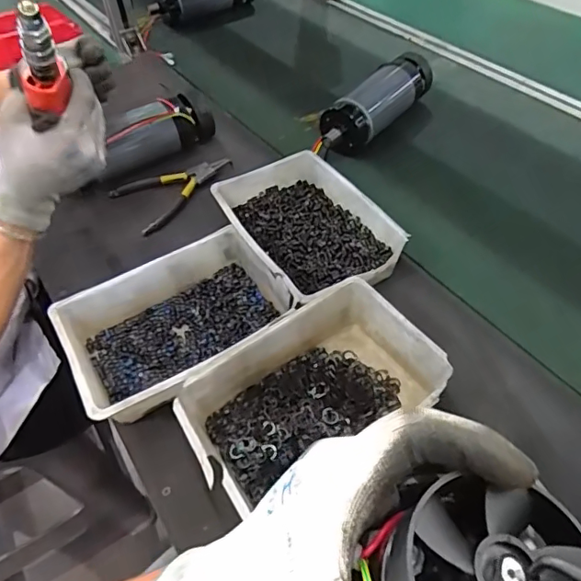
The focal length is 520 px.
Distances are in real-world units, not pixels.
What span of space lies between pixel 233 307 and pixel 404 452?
1.216ft

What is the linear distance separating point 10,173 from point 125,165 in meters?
0.266

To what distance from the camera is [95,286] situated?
517mm

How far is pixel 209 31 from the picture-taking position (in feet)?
3.526

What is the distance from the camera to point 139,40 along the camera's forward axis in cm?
101.9

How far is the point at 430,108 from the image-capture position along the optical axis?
807 millimetres

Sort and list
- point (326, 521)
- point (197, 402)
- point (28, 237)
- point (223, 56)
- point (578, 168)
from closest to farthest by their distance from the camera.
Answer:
point (326, 521) < point (197, 402) < point (28, 237) < point (578, 168) < point (223, 56)

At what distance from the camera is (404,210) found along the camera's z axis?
658 millimetres

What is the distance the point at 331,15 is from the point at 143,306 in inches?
32.84

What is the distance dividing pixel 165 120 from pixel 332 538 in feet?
2.080

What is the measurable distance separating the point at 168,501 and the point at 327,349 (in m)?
0.191

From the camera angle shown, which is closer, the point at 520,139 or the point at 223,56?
the point at 520,139

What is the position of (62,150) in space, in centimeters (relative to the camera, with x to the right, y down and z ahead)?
(-19.5, -12.1, 44.6)

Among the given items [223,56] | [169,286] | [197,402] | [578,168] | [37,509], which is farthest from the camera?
[37,509]

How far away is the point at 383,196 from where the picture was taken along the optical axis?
2.228 feet

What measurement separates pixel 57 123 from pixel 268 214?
25.1 cm

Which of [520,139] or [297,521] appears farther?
[520,139]

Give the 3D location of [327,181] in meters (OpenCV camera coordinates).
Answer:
(0.046, -0.136, 0.640)

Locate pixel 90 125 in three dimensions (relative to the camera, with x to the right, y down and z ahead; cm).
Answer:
(-18.1, -15.0, 47.0)

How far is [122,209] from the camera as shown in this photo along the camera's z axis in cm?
69.1

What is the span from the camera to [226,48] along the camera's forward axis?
105.1cm

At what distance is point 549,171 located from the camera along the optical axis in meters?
0.691

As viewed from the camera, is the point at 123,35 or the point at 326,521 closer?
the point at 326,521
